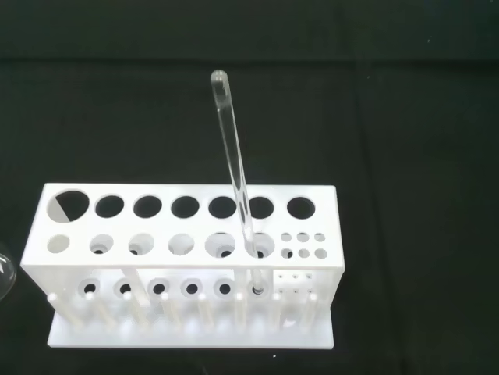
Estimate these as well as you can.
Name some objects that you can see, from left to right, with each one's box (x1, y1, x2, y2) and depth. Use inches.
- clear glass container: [0, 243, 17, 301], 16.4 in
- glass stirring rod: [211, 70, 264, 295], 8.4 in

